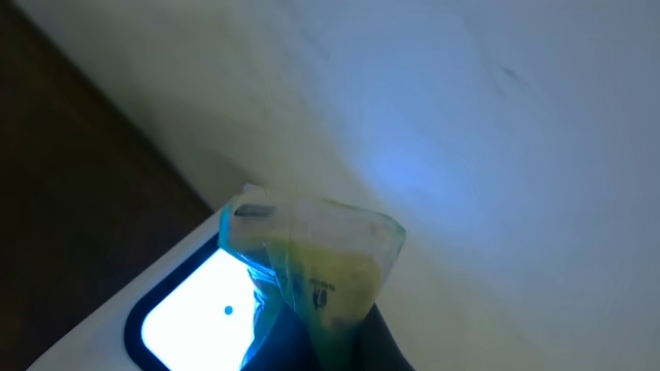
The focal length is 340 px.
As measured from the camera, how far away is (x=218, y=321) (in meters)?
0.144

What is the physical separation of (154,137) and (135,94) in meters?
0.033

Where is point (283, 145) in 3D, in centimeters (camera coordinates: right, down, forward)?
(-2.8, -2.4, 21.1)

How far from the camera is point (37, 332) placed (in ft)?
0.514

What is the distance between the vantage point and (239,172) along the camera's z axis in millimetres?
236

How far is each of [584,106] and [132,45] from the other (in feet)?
0.848

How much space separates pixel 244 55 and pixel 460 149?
0.130m

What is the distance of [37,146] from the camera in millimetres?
195

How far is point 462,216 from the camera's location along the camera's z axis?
18.5 centimetres

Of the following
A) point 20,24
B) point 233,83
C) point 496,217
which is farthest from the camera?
point 20,24

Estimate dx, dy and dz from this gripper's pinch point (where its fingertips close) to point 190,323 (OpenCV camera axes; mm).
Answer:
(-57, 23, 43)

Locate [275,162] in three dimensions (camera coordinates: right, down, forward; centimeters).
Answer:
(-3.3, -1.4, 21.8)

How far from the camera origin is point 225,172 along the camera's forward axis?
241 mm

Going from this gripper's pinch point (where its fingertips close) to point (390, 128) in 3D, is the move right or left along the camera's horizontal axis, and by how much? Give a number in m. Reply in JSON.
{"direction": "right", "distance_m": 0.034}

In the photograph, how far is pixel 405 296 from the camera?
229 millimetres

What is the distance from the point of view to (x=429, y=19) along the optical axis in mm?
147

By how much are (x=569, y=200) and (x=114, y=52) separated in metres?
0.290

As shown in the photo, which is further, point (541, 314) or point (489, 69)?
point (541, 314)

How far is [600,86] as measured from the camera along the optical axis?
13.5 cm

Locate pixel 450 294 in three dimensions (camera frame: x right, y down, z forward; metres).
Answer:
(0.079, 0.071, 0.214)

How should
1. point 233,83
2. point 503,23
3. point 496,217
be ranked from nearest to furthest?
point 503,23, point 496,217, point 233,83

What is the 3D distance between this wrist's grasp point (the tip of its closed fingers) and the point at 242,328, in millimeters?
72

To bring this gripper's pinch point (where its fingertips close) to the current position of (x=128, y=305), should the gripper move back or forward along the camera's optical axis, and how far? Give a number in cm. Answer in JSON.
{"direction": "forward", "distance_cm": 3.4}

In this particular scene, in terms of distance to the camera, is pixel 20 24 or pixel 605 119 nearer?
pixel 605 119

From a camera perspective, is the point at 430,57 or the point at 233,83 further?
the point at 233,83

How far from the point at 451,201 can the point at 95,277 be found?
0.654 feet

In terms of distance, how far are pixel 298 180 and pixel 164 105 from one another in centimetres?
10.9
